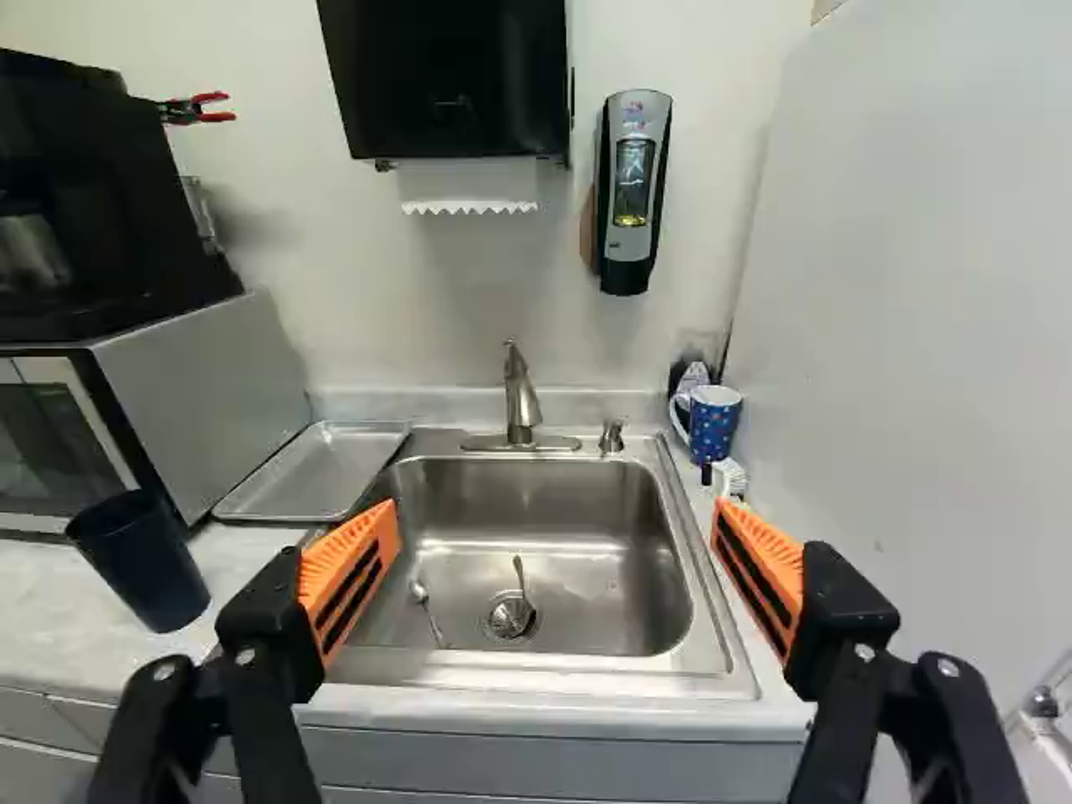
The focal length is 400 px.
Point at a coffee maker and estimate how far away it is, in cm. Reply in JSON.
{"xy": [106, 255], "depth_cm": 54.4}
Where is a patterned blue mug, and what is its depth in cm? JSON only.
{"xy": [712, 402], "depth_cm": 70.9}
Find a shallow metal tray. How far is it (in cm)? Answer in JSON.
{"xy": [314, 481], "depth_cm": 76.1}
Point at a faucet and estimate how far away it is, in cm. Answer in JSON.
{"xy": [523, 402], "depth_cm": 62.5}
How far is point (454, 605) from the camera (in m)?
0.767
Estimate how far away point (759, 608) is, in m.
0.139
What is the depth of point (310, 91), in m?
0.677
